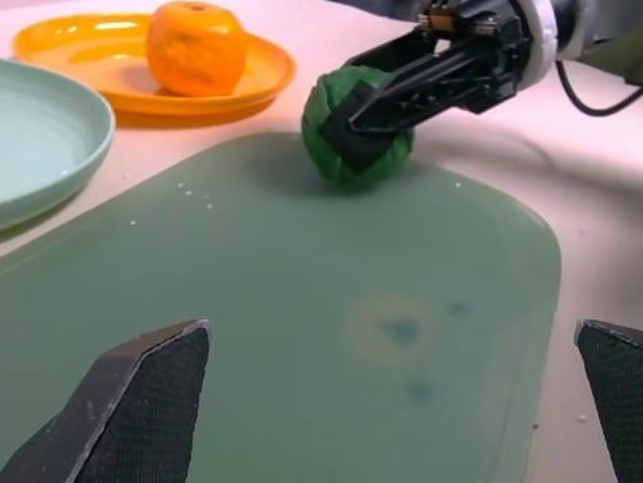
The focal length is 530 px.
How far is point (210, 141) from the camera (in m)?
0.324
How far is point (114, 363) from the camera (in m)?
0.073
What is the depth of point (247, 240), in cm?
24.1
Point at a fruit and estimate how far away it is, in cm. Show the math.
Location: (195, 39)
Edges: (147, 41), (245, 57)
Size in the image = √((245 − 147)² + (57 − 41)²) = 99 px
True size ≈ 6.4 cm
Depth = focal length × true size / size in the image = 530 × 6.4 / 99 = 34.3 cm
